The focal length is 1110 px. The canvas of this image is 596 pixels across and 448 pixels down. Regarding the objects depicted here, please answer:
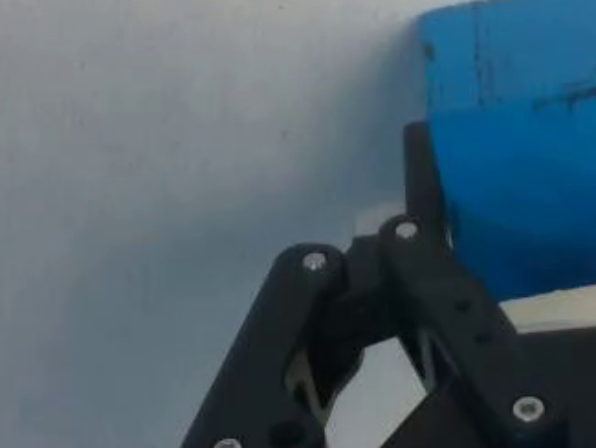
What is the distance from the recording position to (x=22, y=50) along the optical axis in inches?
10.50

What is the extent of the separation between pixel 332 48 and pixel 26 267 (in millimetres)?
102

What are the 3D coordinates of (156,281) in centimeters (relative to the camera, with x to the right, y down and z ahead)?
(-3.8, 1.6, 30.3)

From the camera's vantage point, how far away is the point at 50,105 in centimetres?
27.5

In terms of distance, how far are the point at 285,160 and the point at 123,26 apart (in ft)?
0.163

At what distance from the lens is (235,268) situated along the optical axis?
0.985 feet

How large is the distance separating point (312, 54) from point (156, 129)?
43 millimetres

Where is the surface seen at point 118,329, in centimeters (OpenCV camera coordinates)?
(-4.9, 2.9, 31.3)

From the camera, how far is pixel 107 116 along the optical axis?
27.6 cm

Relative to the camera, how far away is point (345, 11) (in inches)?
10.20

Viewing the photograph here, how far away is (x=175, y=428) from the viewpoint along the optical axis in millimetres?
334

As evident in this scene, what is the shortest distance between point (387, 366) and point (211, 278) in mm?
59

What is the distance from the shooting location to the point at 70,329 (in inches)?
12.33

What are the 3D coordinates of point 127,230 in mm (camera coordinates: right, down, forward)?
(-44, 2, 294)

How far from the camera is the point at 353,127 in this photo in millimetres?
276

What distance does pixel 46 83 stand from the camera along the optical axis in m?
0.271
